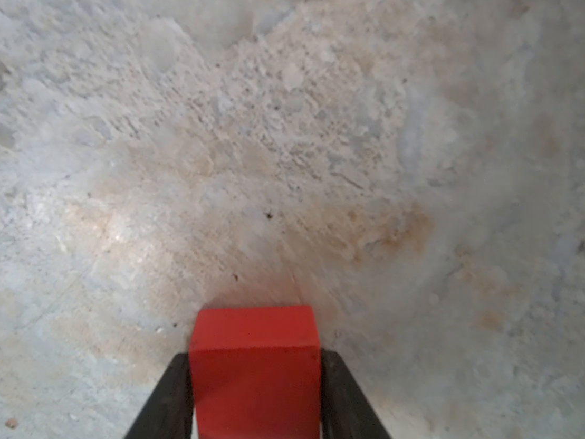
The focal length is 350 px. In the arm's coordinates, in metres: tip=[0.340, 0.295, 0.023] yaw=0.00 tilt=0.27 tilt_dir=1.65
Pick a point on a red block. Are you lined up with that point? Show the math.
Red block: at (253, 350)
Going straight down, the gripper lands at: (250, 375)
Gap right in the picture ≈ 0.001 m
Gap up in the picture ≈ 0.014 m
Picture right, in the arm's axes = (cos(yaw), sin(yaw)) = (cos(0.00), sin(0.00)) = (1.000, 0.000)
Picture up, in the arm's axes = (-sin(yaw), cos(yaw)) = (0.000, 1.000)
Move = gap right × picture right + gap up × picture up = 0.001 × (1.000, 0.000) + 0.014 × (0.000, 1.000) = (0.001, 0.014) m
Goal = tip + move = (0.340, 0.295) + (0.001, 0.014) = (0.341, 0.309) m
Distance to move = √(0.001² + 0.014²) = 0.014 m
Lined up (within 0.02 m)? 0.014 < 0.02, so yes
